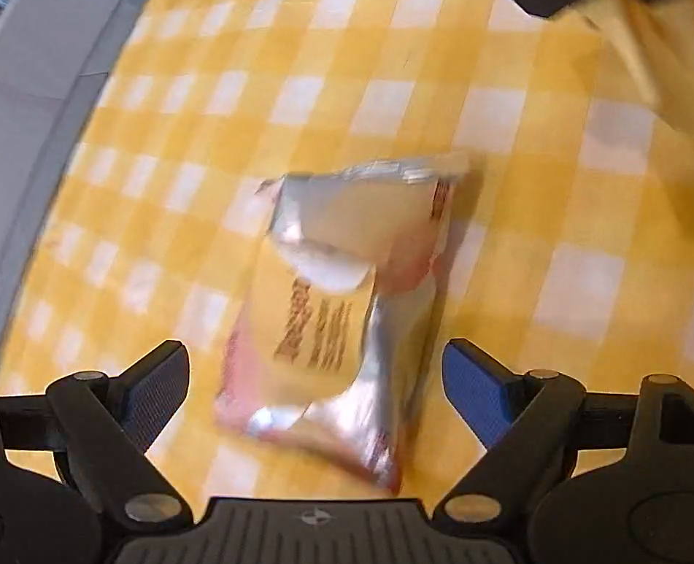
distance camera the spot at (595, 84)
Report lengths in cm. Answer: Roughly 17.7 centimetres
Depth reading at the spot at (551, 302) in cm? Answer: Roughly 16.9 centimetres
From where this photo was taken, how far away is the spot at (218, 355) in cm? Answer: Roughly 23.3 centimetres
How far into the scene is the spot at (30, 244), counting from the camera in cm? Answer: Roughly 121.1 centimetres
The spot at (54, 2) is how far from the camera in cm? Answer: Roughly 121.5 centimetres
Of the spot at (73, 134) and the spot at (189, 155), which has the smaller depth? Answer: The spot at (189, 155)
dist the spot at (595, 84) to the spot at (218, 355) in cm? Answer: Roughly 18.9 centimetres
